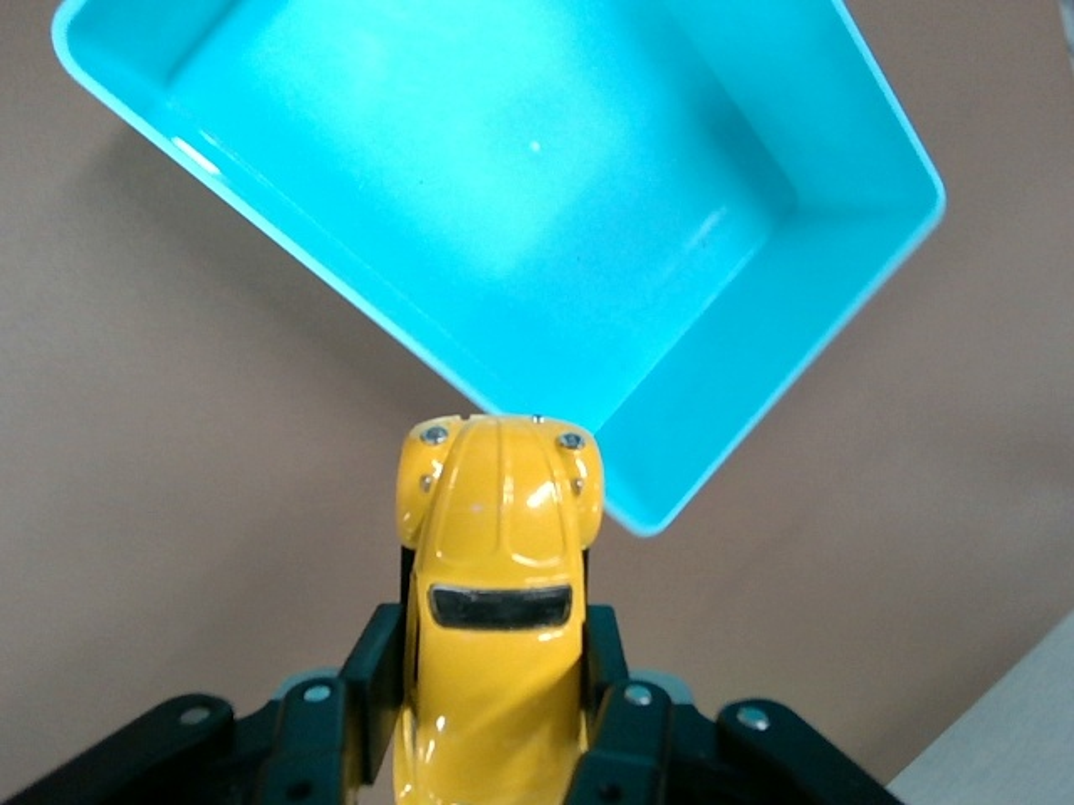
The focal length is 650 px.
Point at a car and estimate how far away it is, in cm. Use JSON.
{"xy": [497, 493], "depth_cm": 14.2}
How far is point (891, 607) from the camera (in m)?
0.59
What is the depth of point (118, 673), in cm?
37.6
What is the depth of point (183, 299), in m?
0.33
